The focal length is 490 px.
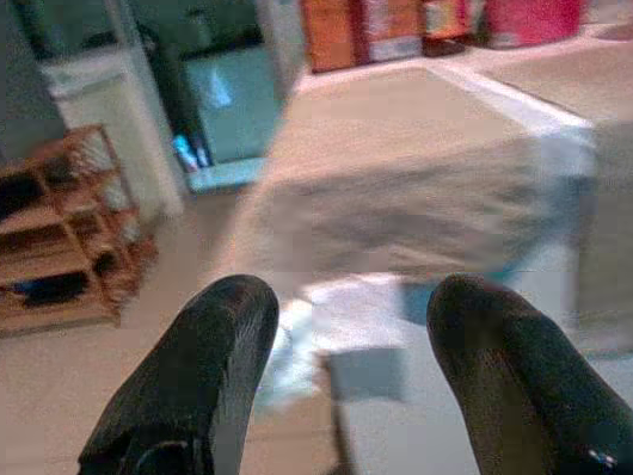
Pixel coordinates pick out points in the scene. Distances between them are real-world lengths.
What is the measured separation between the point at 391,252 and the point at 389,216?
0.089ft

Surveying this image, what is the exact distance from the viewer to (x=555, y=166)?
31.3 centimetres

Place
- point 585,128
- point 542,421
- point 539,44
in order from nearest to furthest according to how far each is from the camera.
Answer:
point 542,421
point 585,128
point 539,44

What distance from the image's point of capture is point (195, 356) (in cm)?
6.8

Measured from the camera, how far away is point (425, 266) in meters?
0.34

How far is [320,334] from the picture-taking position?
13.51 inches

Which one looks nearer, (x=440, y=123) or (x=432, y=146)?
(x=432, y=146)

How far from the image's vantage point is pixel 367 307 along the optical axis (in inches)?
13.62

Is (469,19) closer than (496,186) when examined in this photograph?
No

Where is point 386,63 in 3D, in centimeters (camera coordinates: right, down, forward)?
(10.2, -25.4, 70.3)

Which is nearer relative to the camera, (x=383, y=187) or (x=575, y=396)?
(x=575, y=396)

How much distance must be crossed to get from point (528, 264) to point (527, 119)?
10.9cm

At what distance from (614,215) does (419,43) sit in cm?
44.5

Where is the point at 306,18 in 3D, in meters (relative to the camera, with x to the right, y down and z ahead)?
(-0.015, -0.317, 0.695)

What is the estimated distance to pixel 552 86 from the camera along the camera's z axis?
0.40 meters

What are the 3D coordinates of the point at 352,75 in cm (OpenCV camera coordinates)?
(5.0, -22.2, 65.8)

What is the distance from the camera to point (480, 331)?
0.08m

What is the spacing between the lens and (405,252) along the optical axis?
1.105ft

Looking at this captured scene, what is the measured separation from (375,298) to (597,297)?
18.2 centimetres

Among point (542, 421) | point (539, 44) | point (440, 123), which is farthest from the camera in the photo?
point (539, 44)

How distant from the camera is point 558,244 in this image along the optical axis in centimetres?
35.6

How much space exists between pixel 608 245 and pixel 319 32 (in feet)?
1.67

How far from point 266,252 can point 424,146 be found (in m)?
0.13
